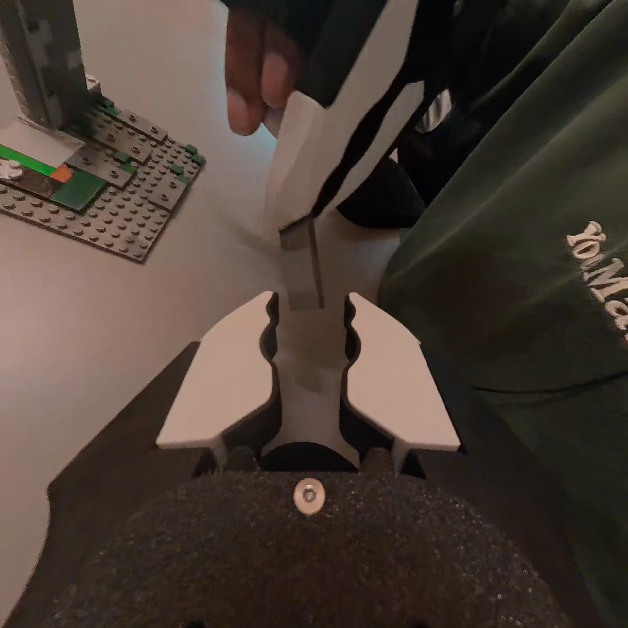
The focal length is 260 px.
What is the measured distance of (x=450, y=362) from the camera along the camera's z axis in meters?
0.186

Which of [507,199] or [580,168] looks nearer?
[580,168]

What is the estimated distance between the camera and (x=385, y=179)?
1.197 feet

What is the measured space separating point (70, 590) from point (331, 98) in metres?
0.124

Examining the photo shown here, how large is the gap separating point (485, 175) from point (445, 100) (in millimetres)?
580

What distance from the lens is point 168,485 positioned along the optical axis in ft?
0.176

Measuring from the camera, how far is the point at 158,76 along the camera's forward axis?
259 mm

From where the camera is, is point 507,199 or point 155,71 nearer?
point 507,199

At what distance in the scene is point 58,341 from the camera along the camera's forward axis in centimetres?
13.5

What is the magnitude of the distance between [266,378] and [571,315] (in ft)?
0.553

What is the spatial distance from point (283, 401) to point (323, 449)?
40 millimetres

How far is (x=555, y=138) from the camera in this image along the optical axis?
18.9 cm

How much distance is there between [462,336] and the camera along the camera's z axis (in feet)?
0.614

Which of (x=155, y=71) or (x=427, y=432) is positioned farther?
(x=155, y=71)

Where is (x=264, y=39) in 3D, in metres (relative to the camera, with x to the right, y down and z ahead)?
(-0.017, -0.094, 0.091)

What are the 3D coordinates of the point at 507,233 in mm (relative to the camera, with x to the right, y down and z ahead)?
(141, -59, 192)

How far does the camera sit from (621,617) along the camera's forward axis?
10.9 cm

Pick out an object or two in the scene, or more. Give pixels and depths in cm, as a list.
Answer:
- brick [304, 271]: 12.8 cm
- grey tower [44, 68]: 15.1 cm
- grey baseplate [112, 217]: 17.4 cm
